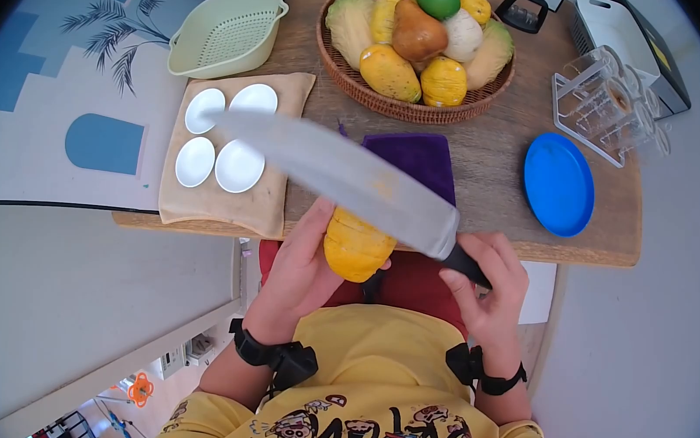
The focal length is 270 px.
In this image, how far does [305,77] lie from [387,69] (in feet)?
0.509

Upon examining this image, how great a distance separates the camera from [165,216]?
0.409m

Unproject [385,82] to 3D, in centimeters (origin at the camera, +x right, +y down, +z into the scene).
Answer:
(4.6, -18.0, 31.9)

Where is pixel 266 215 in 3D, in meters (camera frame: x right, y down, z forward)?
(-0.125, -0.006, 0.387)

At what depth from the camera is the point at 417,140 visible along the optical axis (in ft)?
1.231

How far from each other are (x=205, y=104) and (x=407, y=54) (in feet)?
1.123

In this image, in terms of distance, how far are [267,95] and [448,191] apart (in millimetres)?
316

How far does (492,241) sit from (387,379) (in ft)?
0.652

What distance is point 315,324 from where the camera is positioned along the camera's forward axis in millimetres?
379

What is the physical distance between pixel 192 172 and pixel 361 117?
0.954 ft

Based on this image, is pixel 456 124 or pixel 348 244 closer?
pixel 348 244

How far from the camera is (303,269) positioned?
8.57 inches

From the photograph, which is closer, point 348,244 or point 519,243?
point 348,244

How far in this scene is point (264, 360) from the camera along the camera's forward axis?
0.826 ft

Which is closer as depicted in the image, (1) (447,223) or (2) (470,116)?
(1) (447,223)

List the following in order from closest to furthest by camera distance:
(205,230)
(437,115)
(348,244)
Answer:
1. (348,244)
2. (437,115)
3. (205,230)

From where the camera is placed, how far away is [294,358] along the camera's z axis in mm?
238

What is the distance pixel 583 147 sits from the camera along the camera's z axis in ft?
1.195

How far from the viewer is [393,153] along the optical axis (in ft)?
1.253

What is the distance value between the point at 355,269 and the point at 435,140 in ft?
0.861

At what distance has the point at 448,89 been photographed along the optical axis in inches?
12.59

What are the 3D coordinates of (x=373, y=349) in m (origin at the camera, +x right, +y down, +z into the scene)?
(0.031, 0.170, 0.320)

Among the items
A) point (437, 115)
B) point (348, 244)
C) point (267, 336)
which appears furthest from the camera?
point (437, 115)
